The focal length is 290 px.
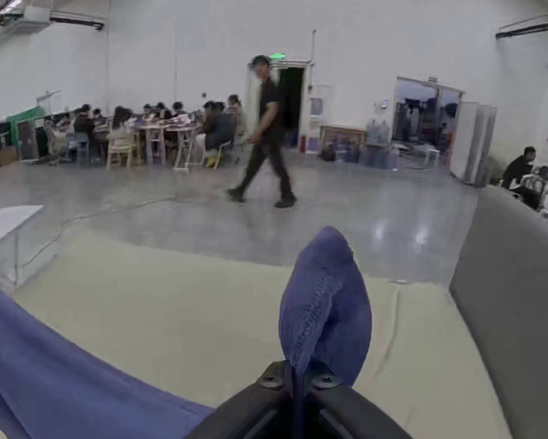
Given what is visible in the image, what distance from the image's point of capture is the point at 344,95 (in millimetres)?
6049

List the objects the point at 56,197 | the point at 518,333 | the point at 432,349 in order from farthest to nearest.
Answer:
the point at 56,197 → the point at 432,349 → the point at 518,333

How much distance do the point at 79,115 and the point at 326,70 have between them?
17.384 ft

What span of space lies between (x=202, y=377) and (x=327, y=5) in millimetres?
7150

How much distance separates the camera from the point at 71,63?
683.0 cm

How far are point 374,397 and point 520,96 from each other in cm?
797.6

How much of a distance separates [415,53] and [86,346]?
7256mm

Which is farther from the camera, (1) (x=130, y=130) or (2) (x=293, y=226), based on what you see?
(1) (x=130, y=130)

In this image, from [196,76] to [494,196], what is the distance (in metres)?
7.20

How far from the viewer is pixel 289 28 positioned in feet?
18.63

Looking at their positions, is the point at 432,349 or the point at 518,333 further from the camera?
the point at 432,349

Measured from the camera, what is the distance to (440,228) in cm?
310.5

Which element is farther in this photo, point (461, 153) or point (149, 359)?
point (461, 153)

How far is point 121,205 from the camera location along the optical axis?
327.5 cm

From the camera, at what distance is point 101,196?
3.58 m

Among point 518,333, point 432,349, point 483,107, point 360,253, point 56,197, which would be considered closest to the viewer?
point 518,333

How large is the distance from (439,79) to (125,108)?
661.8 centimetres

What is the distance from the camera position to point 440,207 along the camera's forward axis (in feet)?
12.51

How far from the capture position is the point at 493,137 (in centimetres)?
545.2

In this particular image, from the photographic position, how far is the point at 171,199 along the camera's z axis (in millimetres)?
3489

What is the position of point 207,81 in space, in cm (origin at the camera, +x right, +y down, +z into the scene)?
(-168.7, -342.6, 649.8)

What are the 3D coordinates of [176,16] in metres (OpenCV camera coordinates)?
(-2.561, -5.191, 5.923)

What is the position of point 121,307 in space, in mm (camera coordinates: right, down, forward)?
(-594, 325, 969)
